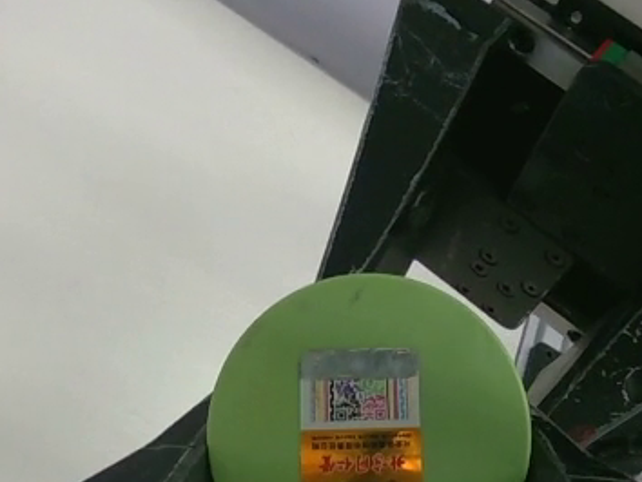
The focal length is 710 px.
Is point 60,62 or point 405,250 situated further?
point 60,62

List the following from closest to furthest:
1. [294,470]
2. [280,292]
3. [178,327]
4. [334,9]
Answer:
1. [294,470]
2. [178,327]
3. [280,292]
4. [334,9]

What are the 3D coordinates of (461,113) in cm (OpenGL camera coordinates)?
(3.1, 2.8, -15.8)

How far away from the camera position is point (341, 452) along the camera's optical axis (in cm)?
10.6

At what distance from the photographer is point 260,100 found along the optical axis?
2.215ft

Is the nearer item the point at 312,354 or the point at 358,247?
the point at 312,354

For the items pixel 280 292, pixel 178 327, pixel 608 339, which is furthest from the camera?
pixel 280 292

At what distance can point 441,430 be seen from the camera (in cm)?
10.5

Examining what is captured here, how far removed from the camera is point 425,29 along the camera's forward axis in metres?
0.147

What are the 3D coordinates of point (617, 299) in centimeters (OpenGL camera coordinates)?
(7.5, -1.5, -17.5)

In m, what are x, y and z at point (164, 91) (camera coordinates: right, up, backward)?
(-0.134, 0.127, -0.637)

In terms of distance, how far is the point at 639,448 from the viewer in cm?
47.4

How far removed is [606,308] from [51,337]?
0.405 metres

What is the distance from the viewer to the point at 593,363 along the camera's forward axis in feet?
0.502

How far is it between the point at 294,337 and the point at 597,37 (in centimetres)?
9.1

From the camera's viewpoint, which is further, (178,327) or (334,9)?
(334,9)

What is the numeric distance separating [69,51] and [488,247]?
525mm

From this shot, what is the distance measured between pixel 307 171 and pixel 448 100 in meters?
0.506

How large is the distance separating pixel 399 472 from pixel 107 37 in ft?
2.000

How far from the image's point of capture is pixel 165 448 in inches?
4.21

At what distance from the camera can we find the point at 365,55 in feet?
2.543

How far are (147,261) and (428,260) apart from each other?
38.0 cm

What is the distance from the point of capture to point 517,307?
7.65 inches
